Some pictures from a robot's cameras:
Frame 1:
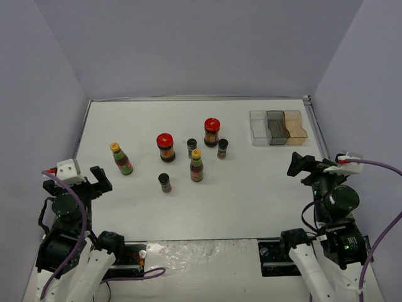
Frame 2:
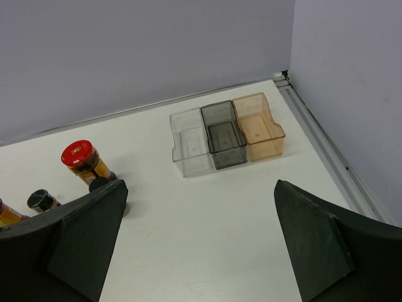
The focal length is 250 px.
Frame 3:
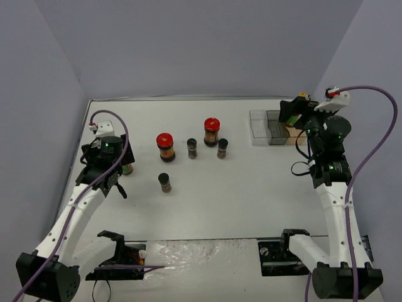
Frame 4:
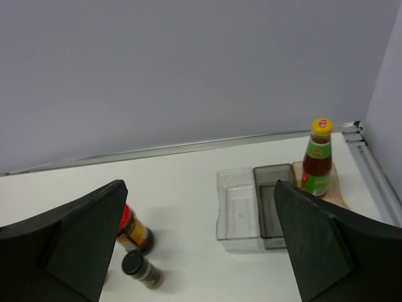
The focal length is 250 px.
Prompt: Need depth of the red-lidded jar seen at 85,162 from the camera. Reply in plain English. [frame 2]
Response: Relative to the camera, the red-lidded jar seen at 85,162 sits at a depth of 486 mm.

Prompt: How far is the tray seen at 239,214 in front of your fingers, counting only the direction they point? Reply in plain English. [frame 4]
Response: Only counting the approach direction, the tray seen at 239,214 is forward of the fingertip plane by 168 mm.

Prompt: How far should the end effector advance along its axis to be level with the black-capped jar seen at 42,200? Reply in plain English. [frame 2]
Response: The approach depth from the fingertips to the black-capped jar seen at 42,200 is about 151 mm.

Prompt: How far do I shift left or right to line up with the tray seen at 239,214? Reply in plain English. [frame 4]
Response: Laterally, the tray seen at 239,214 lies away from the gripper tips by 87 mm right.

